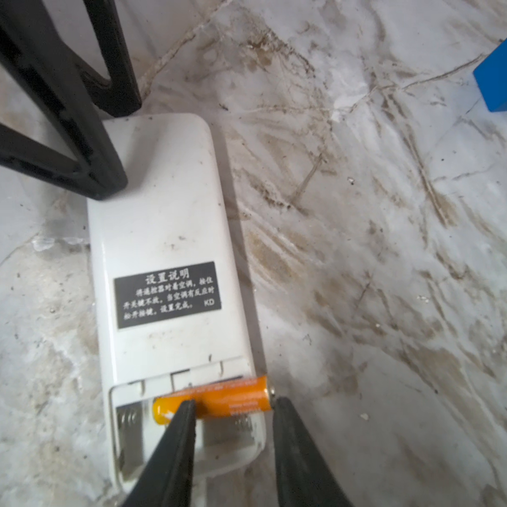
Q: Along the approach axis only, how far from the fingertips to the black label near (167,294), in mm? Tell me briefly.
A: Still 25 millimeters.
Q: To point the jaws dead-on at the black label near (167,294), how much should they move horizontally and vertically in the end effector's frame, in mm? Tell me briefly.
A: Just 23 millimeters left and 28 millimeters up.
